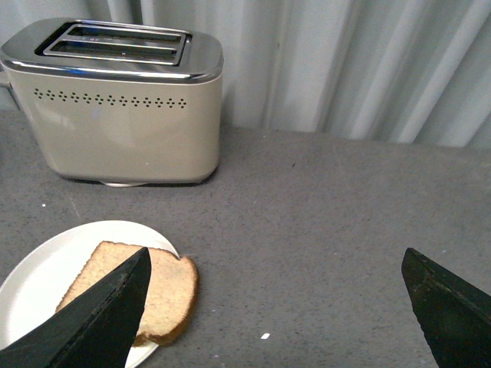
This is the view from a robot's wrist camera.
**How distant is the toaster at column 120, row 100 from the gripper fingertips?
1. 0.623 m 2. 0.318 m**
2.

